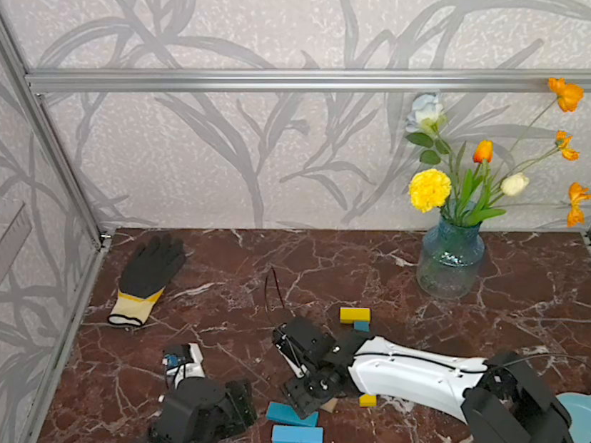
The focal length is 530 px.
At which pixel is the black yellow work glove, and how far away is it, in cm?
(147, 270), 115.6 cm
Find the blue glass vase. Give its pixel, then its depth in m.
(451, 250), 1.029 m
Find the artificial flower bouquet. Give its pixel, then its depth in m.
(478, 182), 0.987 m
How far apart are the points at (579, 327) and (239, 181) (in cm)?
78.0
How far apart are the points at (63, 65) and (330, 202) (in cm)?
59.3
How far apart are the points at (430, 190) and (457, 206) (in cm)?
10.8
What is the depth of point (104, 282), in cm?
114.8
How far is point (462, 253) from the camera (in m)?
1.050
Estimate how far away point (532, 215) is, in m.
1.248
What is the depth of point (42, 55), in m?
0.941
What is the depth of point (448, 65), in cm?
97.0
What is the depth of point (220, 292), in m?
1.131
